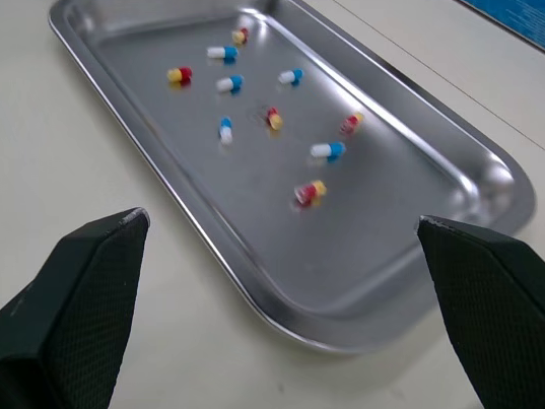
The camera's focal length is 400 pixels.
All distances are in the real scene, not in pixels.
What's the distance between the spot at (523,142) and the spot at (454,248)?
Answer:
about 0.294 meters
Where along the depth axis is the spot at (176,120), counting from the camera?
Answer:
about 0.248 meters
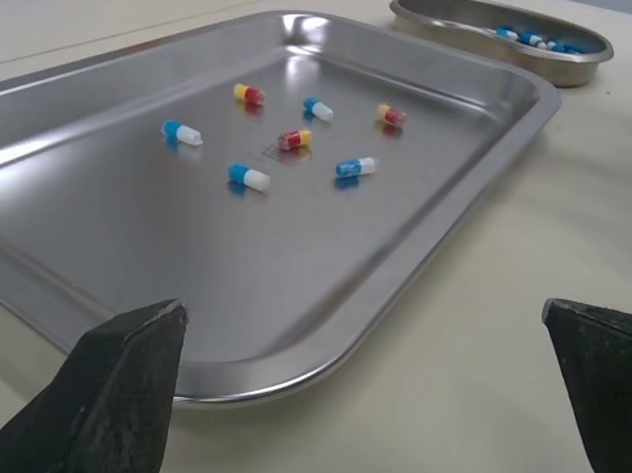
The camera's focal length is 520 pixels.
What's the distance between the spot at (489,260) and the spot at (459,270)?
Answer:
about 0.017 meters
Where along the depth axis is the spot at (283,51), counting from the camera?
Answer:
about 0.375 meters
